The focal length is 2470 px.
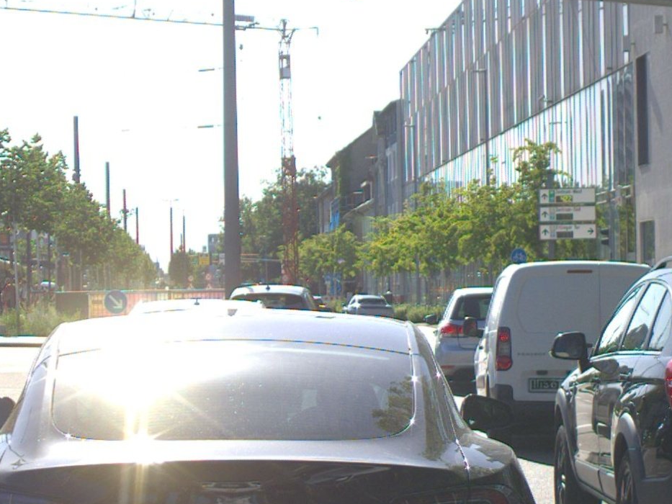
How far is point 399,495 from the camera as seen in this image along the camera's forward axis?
681 cm

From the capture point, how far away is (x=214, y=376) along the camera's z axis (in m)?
6.81

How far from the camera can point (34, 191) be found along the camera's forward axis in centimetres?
7354

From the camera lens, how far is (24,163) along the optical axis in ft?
239

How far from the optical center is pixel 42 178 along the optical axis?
72772 mm
